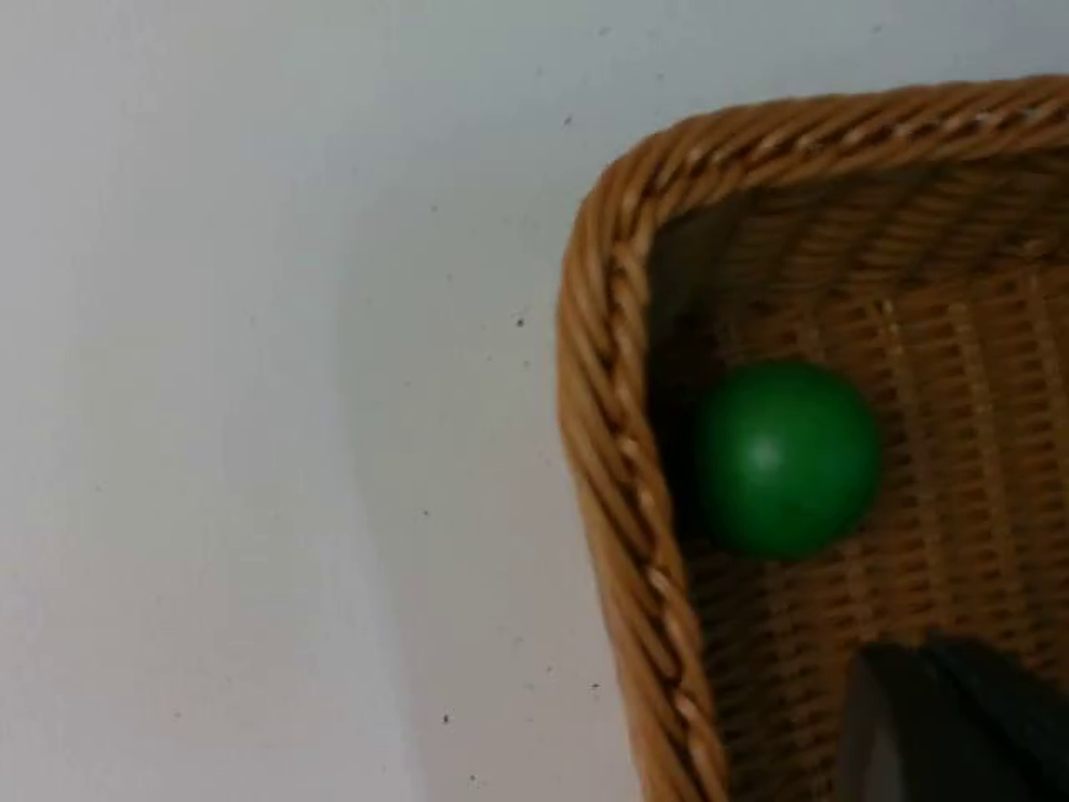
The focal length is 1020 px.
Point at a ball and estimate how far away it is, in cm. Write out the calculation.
Pixel: (789, 510)
Edges: (789, 361), (789, 558)
Size in pixels = 558 - 361 = 197 px
True size ≈ 5.0 cm
Distance from the camera = focal length · true size / size in pixels = 1020 · 5.0 / 197 = 25.9 cm
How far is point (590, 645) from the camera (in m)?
0.250
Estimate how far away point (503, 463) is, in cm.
24.7
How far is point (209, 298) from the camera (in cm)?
23.0
